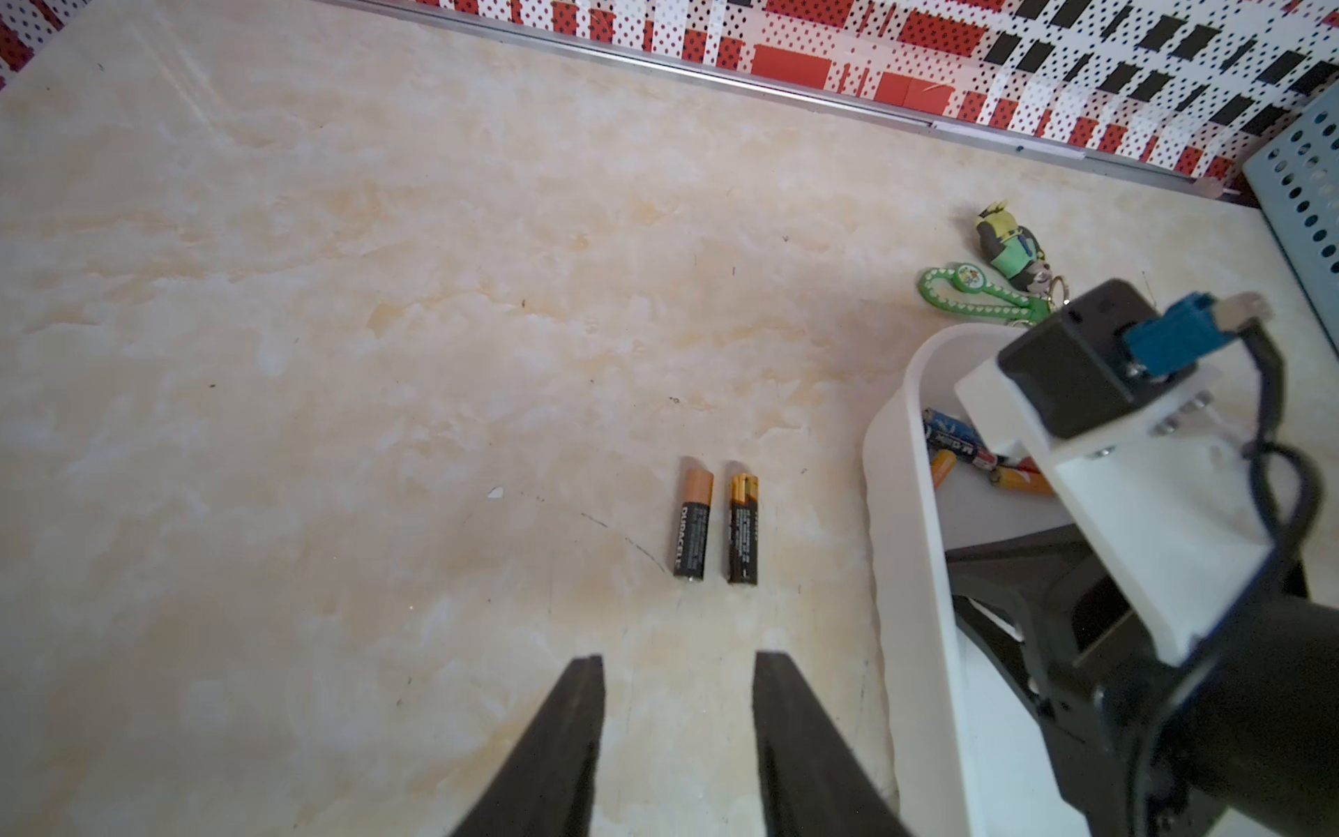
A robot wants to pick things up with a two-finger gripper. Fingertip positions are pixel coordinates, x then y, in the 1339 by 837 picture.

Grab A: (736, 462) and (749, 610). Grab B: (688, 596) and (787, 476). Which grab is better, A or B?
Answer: A

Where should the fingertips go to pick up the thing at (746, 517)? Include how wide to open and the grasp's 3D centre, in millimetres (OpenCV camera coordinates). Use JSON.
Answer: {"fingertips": [[727, 460], [752, 613]], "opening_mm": 70, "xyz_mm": [31, 54, 230]}

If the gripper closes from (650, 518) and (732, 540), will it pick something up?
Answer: No

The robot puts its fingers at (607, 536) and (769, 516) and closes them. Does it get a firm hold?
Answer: No

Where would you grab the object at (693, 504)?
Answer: [[679, 621], [702, 445]]

